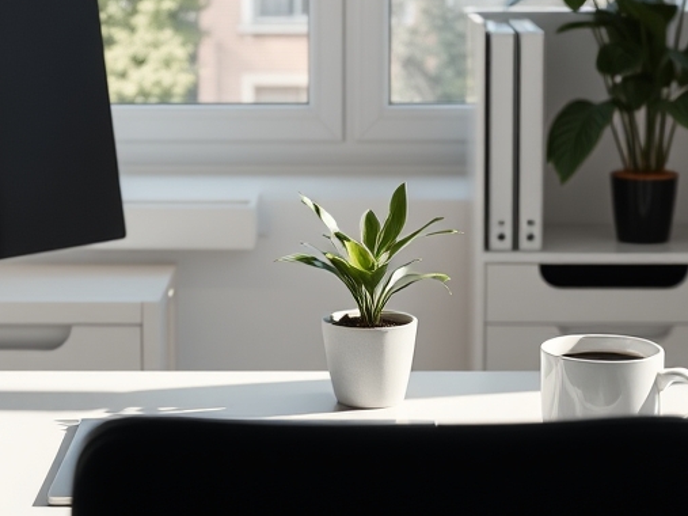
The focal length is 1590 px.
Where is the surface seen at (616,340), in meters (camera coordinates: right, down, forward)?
(0.28, 0.08, 1.64)

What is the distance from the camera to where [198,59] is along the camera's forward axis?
3375 millimetres

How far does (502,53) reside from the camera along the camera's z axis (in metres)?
2.73

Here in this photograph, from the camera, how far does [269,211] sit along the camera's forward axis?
3124 millimetres

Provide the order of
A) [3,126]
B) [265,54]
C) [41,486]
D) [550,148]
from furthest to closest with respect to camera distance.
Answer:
1. [265,54]
2. [550,148]
3. [3,126]
4. [41,486]

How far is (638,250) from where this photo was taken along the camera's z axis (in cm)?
290

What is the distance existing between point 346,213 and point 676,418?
2198 mm

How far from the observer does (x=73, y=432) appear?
1634 mm

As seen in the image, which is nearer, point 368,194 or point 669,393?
point 669,393

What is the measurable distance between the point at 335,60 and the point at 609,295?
84 cm

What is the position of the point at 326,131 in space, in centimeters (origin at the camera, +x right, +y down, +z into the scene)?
(-4, -27, 339)

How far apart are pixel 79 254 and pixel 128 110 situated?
458 millimetres

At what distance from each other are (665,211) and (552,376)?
1.40m

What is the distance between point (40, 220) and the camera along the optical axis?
1785mm

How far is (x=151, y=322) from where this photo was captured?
2.69 m

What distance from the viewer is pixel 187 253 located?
3.14 m

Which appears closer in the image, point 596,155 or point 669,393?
point 669,393

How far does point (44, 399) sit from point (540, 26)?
1570 mm

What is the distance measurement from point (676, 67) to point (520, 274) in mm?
472

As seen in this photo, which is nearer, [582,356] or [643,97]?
[582,356]

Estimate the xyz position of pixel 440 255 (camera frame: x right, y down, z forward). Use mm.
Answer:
(187, -5, 3116)

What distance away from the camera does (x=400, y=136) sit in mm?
3384

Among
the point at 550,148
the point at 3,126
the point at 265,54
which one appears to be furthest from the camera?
the point at 265,54
